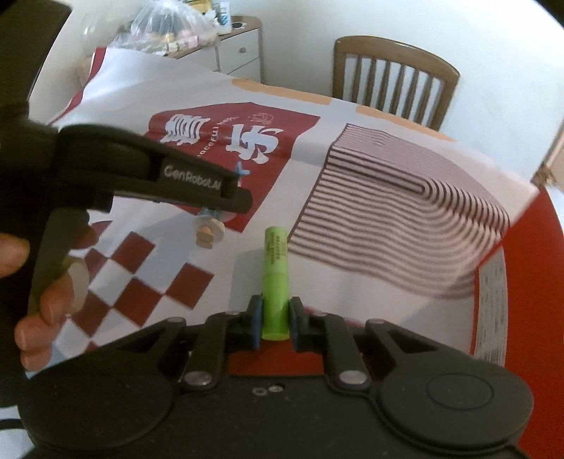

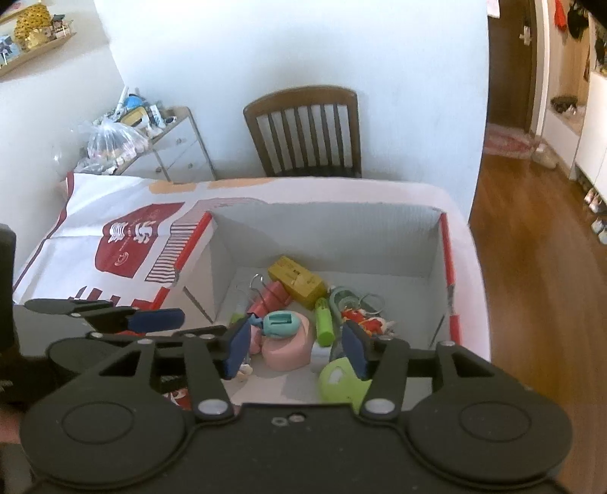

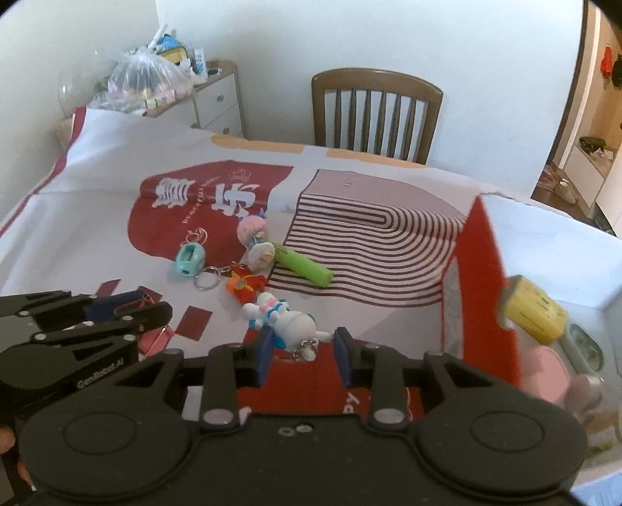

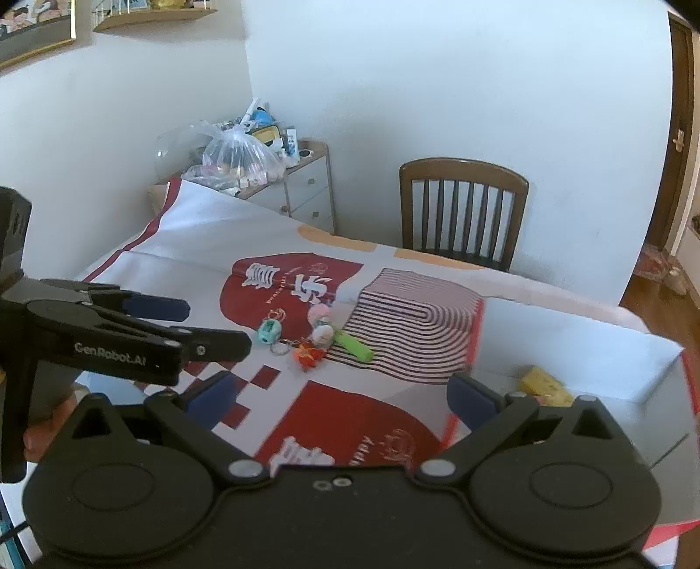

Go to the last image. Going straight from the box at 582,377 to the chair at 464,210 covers 36.7 inches.
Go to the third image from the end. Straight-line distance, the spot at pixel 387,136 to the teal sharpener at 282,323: 40.4 inches.
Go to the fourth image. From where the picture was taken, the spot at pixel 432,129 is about 39.6 inches away.
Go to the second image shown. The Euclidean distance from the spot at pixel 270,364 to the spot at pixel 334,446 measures 10.4 inches.
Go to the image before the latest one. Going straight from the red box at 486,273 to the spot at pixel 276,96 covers 43.2 inches.
